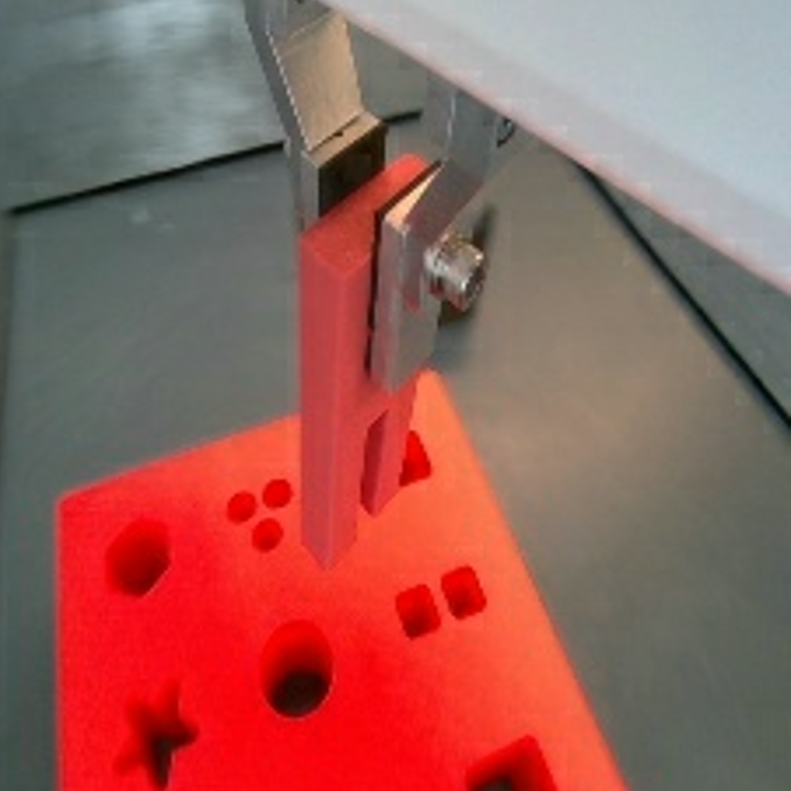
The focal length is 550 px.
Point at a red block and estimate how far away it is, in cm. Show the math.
Pixel: (236, 705)
Edges: (61, 629), (551, 629)
Apparent span = 551 - 61 = 490 px
Actual span ≈ 23.7 cm
Depth = focal length * actual span / apparent span = 550 * 23.7 / 490 = 26.6 cm
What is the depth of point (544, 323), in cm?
43.3
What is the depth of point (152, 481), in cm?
30.6
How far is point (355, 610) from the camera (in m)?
0.268
